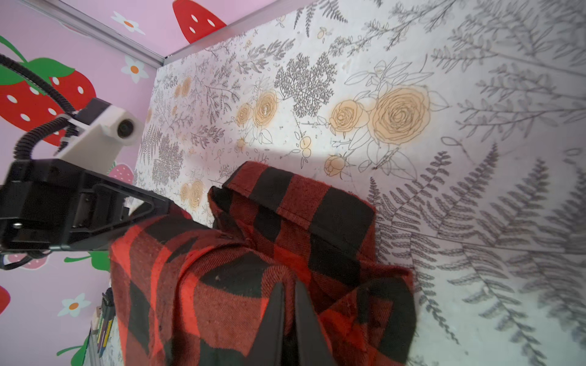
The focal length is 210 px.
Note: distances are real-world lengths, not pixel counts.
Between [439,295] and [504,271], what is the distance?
33 millimetres

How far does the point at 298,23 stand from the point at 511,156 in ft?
0.717

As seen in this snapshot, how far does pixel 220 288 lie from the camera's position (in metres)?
0.094

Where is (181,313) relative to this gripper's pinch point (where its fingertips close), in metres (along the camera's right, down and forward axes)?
(-0.055, 0.014, 0.011)

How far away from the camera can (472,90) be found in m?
0.122

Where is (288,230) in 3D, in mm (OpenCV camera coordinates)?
(-1, 39, 167)

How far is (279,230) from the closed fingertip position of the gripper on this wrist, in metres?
0.079

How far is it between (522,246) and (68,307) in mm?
912

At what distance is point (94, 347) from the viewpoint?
22.04 inches

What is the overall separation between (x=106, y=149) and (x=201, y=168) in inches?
6.27

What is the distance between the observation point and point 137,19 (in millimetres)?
435

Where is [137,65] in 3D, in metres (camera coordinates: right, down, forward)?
(-0.427, -0.295, 0.574)

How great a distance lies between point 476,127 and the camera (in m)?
0.118

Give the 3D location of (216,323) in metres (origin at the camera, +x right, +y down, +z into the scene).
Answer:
(-0.034, 0.063, 0.096)

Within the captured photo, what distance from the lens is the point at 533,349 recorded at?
3.71 inches

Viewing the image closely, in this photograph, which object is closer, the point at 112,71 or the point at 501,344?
the point at 501,344

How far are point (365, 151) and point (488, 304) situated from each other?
0.345 ft

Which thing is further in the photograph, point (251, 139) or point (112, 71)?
point (112, 71)

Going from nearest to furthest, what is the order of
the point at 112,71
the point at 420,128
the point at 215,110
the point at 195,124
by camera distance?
the point at 420,128
the point at 215,110
the point at 195,124
the point at 112,71

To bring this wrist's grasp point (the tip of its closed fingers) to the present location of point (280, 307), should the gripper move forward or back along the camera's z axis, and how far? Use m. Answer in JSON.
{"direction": "back", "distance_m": 0.018}

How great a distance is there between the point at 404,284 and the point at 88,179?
0.743 feet

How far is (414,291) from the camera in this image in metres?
0.125

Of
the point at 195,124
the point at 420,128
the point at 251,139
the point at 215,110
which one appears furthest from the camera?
the point at 195,124

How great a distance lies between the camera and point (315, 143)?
7.46 inches

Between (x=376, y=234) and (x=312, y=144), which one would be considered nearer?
(x=376, y=234)

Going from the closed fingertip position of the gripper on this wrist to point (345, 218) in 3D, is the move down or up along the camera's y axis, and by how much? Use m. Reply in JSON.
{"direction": "up", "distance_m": 0.025}

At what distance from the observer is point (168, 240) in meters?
0.130
